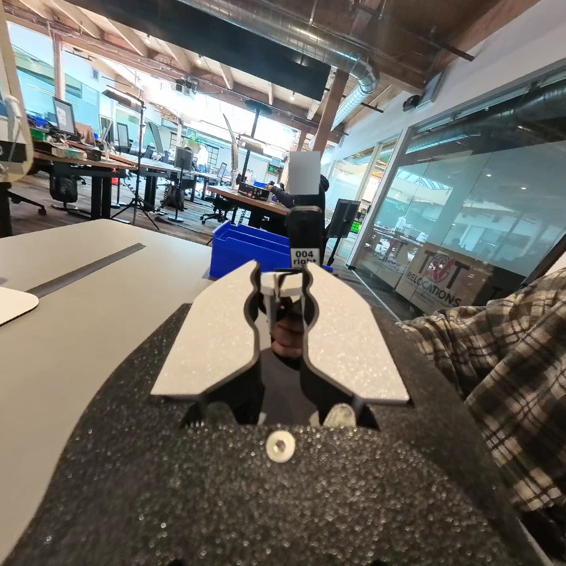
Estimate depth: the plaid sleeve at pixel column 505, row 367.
~32.3 cm
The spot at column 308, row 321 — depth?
~10.4 cm
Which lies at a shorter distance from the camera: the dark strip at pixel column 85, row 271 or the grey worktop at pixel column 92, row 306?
The grey worktop
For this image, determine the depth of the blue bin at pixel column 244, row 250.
~52.2 cm
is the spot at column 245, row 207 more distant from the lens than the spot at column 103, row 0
No
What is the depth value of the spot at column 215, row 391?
~6.4 cm
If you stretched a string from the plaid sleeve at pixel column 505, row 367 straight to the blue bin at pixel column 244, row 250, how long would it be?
~47.3 cm
